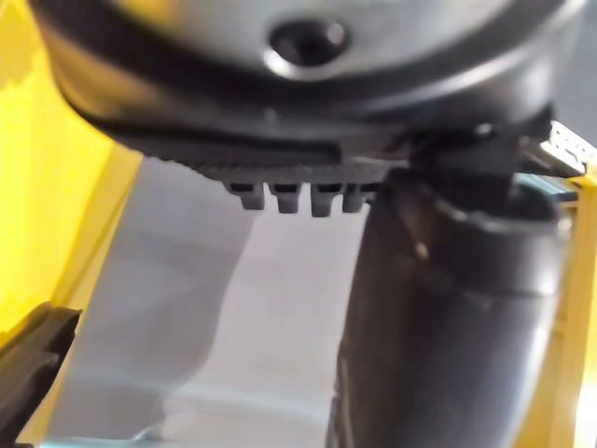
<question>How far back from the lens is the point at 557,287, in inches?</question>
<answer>~1.7 inches</answer>
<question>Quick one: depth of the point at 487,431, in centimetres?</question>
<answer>~5.0 centimetres</answer>
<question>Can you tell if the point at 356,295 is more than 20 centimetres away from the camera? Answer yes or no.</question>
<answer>no</answer>
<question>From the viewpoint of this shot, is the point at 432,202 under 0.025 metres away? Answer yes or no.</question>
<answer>no</answer>
